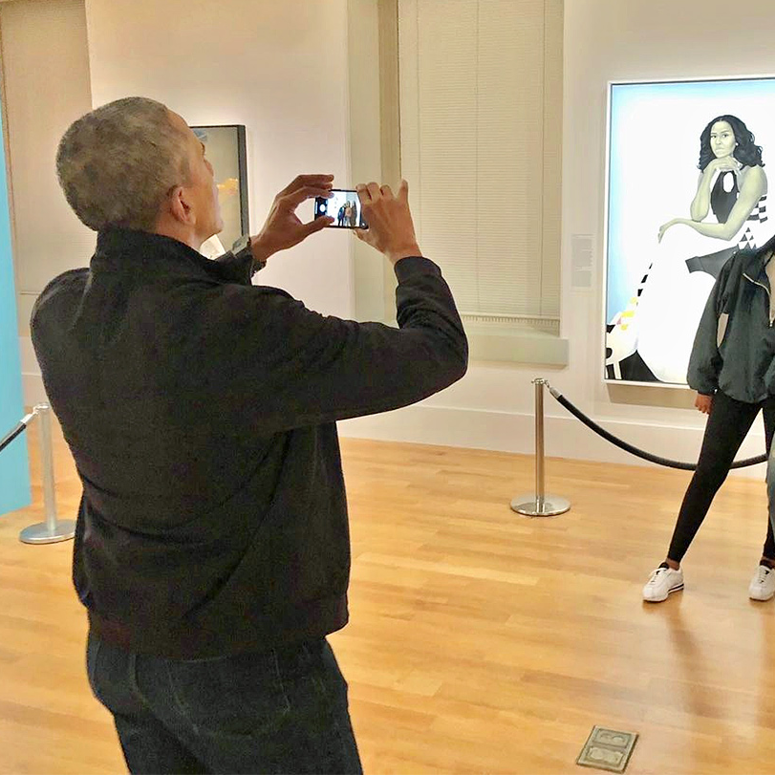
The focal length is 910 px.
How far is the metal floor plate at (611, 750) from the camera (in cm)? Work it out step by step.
Endpoints: (584, 743), (632, 754)
Actual size ≈ 14.9 cm
Apparent size = √((632 − 584)² + (754 − 743)²) = 49 px
Distance = focal length × actual size ÷ apparent size = 910 × 14.9 ÷ 49 = 276.7 cm
